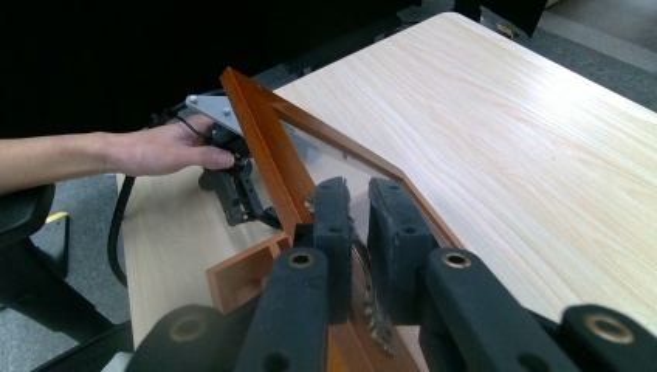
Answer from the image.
* **camera depth of the lid at pixel <267, 146>:** 15.5 centimetres
* **distance from camera to the point at <349, 45>:** 145.0 centimetres
* **the point at <656, 120> distance from lens:** 36.8 centimetres
* **foreground pick, the point at <120, 273> vs the point at <321, 290>:** the point at <321, 290>
* **depth excess of the point at <358, 132> over the point at <239, 158>:** 10.3 centimetres
* **lens-to-point at <313, 267> distance:** 6.8 centimetres
